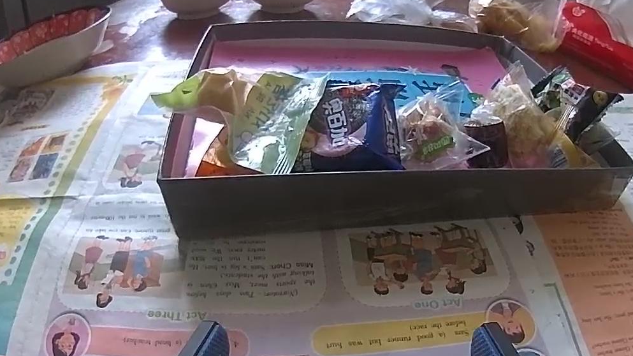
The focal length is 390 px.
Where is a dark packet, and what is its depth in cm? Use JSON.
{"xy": [352, 133], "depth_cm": 19.4}
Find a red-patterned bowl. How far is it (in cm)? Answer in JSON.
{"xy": [55, 46], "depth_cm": 27.3}
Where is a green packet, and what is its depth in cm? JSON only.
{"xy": [267, 113], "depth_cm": 20.8}
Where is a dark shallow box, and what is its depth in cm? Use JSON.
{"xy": [239, 205], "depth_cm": 18.2}
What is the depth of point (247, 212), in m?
0.187
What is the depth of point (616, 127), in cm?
35.6
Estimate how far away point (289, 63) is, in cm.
32.3
